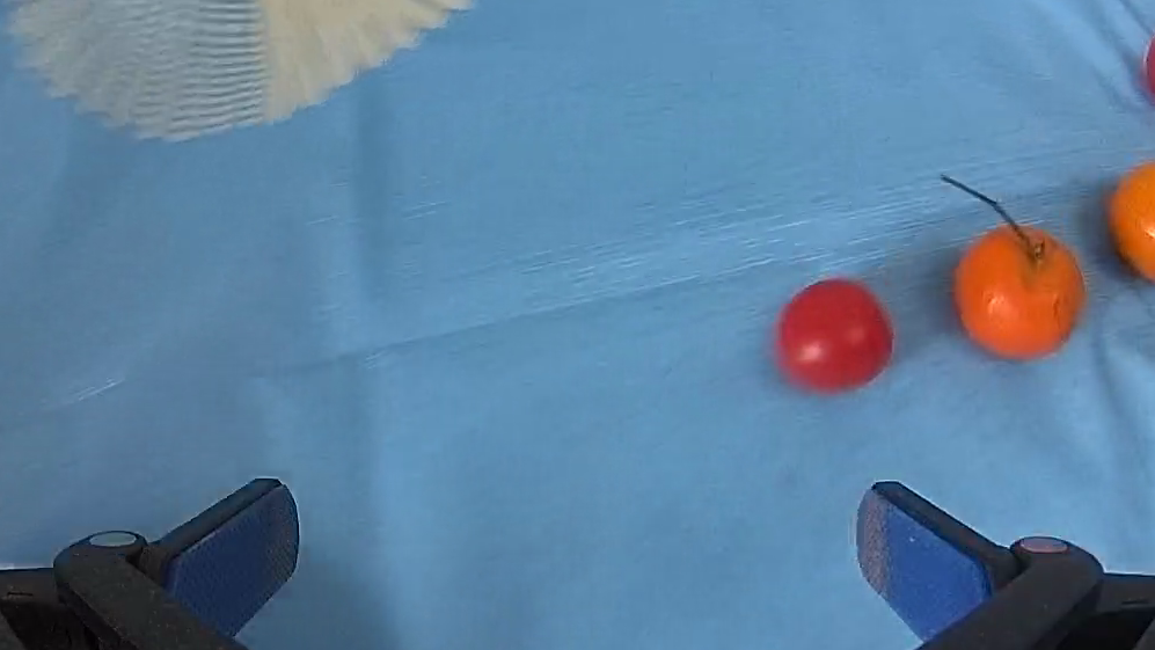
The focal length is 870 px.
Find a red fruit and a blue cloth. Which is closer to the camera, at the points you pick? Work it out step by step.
Red fruit: at (835, 336), depth ≈ 21.4 cm
Blue cloth: at (490, 261), depth ≈ 26.2 cm
Depths: 21.4 < 26.2
Answer: red fruit
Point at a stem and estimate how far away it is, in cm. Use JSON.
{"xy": [1017, 229], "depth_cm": 21.5}
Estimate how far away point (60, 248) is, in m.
0.284
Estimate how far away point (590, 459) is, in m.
0.226
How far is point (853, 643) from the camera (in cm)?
19.0
